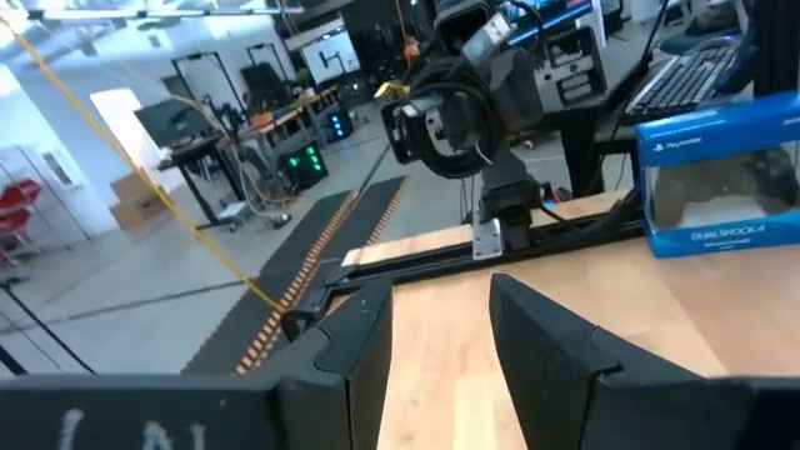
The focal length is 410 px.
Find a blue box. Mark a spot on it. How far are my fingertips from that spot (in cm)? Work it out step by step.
Where the fingertips would meet: at (440, 300), depth ≈ 11.0 cm
Blue box: at (718, 151), depth ≈ 48.8 cm
Ahead = object depth − fingertip depth = 48.8 − 11.0 = 37.8 cm
Right of the fingertips ≈ 37.3 cm
Down from the fingertips ≈ -11.3 cm
Distance = √(ahead² + right² + down²) = √(37.8² + 37.3² + (-11.3)²) = 54.3 cm
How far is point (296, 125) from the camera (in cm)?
549.8
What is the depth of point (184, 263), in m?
3.973
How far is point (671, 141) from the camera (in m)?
0.498
